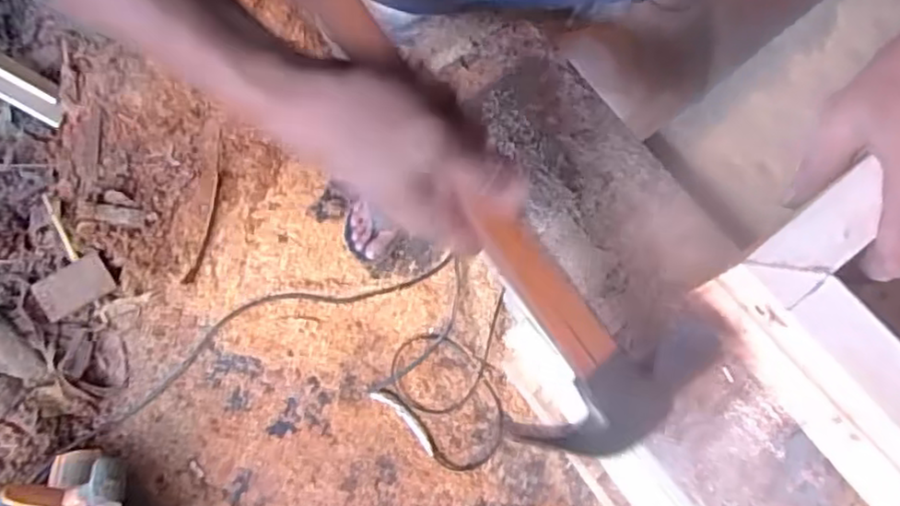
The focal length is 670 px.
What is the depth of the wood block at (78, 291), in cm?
124.5
